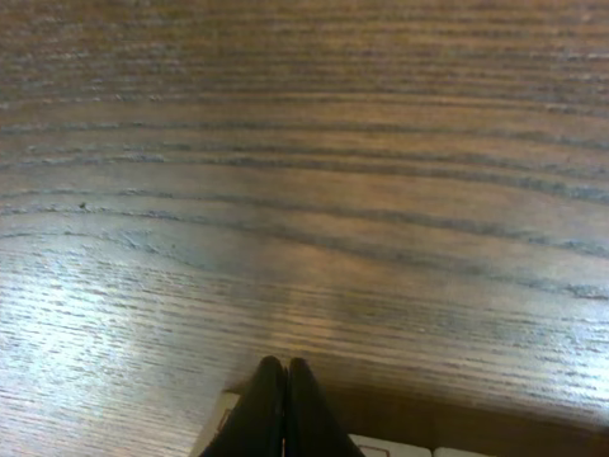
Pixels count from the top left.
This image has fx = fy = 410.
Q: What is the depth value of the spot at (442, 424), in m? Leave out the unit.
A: 0.111
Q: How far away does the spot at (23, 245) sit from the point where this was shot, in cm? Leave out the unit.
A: 11.4
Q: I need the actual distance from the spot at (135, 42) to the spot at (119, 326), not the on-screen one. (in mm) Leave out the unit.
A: 78
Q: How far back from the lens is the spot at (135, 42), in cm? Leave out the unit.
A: 9.2
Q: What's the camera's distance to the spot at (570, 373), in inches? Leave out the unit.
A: 4.0
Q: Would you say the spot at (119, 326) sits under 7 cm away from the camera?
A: No
